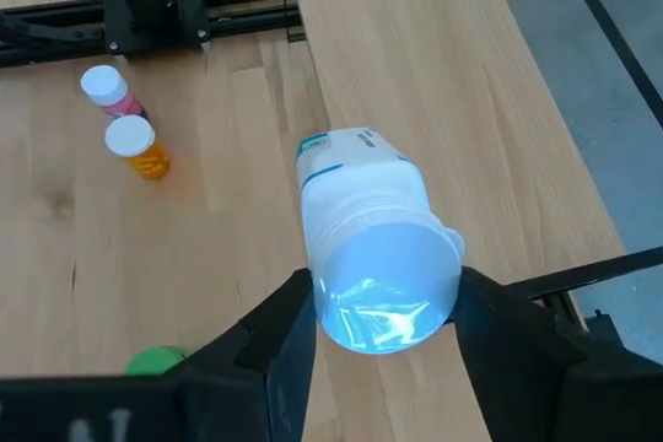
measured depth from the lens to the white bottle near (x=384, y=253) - 85 millimeters
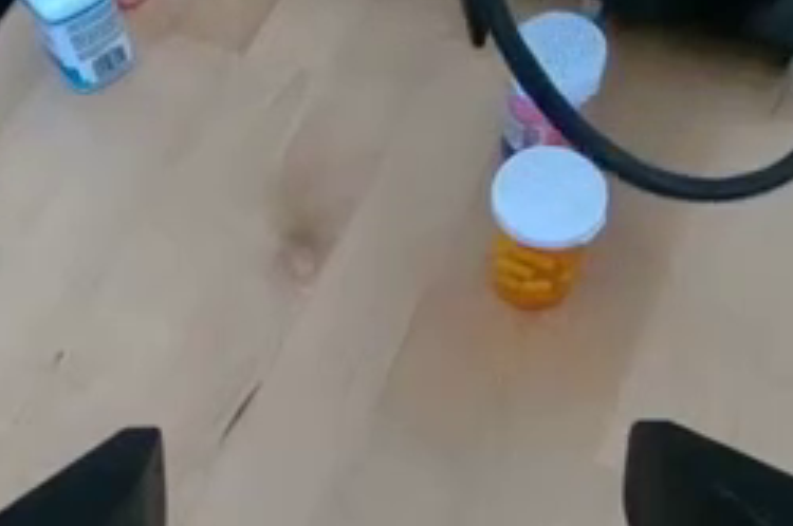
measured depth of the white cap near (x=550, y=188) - 405 millimeters
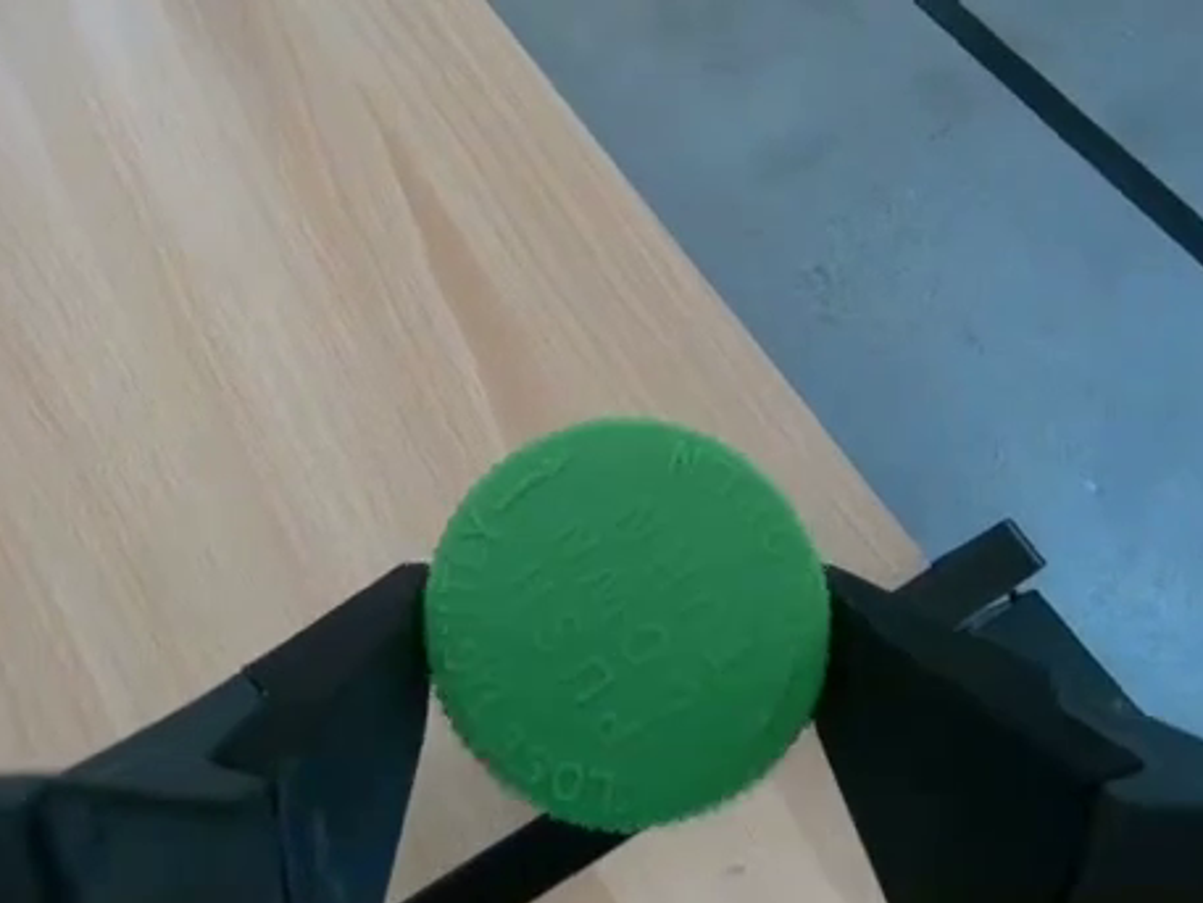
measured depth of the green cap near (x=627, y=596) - 88 millimeters
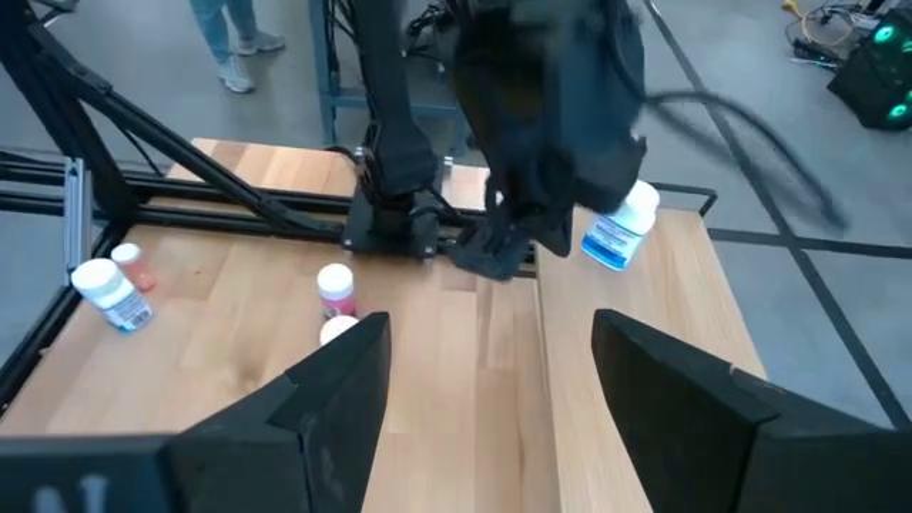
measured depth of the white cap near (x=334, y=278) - 500 millimeters
